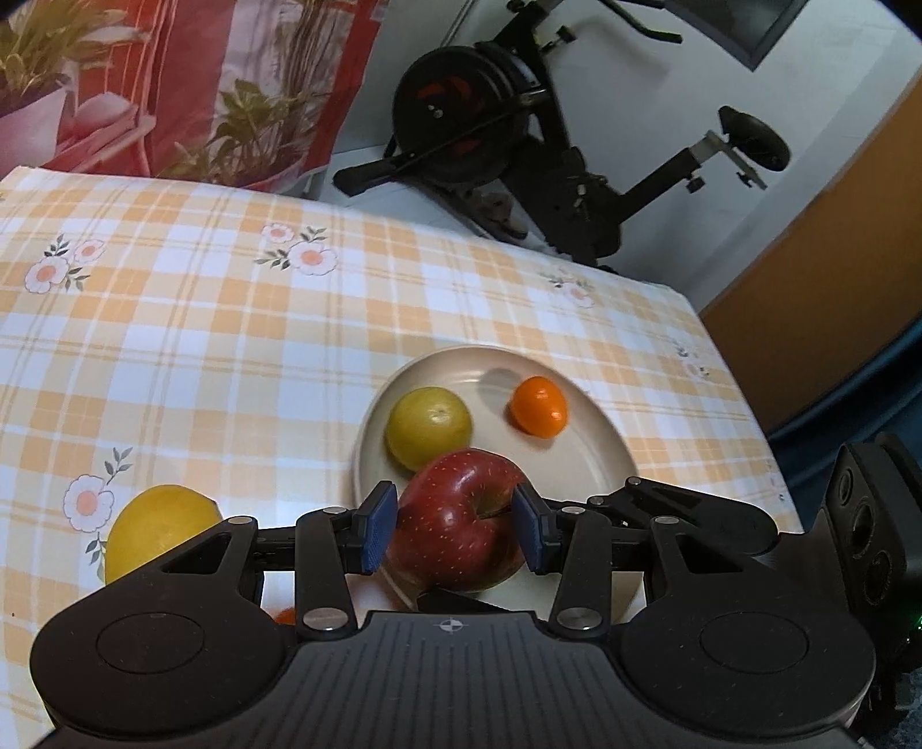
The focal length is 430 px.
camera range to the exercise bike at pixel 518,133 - 1.048 metres
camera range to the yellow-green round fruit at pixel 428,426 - 0.217 metres
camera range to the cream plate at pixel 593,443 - 0.298 metres
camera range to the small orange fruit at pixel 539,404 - 0.271 metres
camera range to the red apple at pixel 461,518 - 0.142 metres
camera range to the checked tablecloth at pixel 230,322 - 0.246 metres
